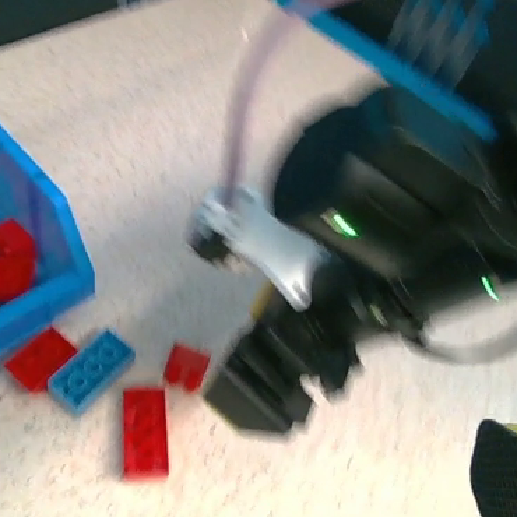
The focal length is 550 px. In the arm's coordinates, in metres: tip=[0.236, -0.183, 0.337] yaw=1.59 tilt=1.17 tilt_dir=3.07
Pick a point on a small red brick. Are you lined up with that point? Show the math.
Small red brick: at (186, 366)
Going straight down, the gripper lands: below the picture
Offset right in the picture: about 0.022 m
Offset up in the picture: about 0.168 m
Picture right, in the arm's axes = (cos(yaw), sin(yaw)) = (cos(1.59), sin(1.59)) = (-0.019, 1.000)
Picture up, in the arm's axes = (-sin(yaw), cos(yaw)) = (-1.000, -0.019)
Move = offset right * picture right + offset up * picture up = 0.022 * (-0.019, 1.000) + 0.168 * (-1.000, -0.019) = (-0.168, 0.019) m
Goal = tip + move = (0.236, -0.183) + (-0.168, 0.019) = (0.068, -0.164) m
Distance to move = sqrt((-0.168)^2 + 0.019^2) = 0.169 m
Lined up (within 0.02 m)? 0.169 >= 0.02, so no
